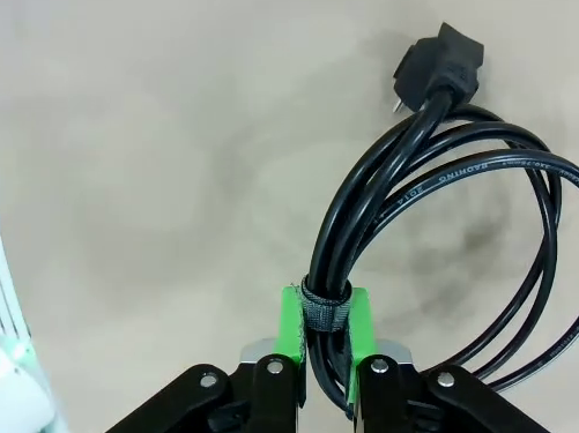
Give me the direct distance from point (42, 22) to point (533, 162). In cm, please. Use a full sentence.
The segment joining point (42, 22) and point (533, 162) has a length of 26.3 cm.
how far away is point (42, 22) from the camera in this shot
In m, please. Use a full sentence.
Point (42, 22) is at a depth of 0.200 m.
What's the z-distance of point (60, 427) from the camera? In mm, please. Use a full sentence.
The estimated depth of point (60, 427) from the camera is 548 mm.
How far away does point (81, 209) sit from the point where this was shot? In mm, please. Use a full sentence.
The distance from the camera to point (81, 209) is 239 mm.
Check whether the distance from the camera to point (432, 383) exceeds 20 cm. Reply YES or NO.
NO
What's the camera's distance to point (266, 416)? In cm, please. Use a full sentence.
Point (266, 416) appears at a camera distance of 8.9 cm.
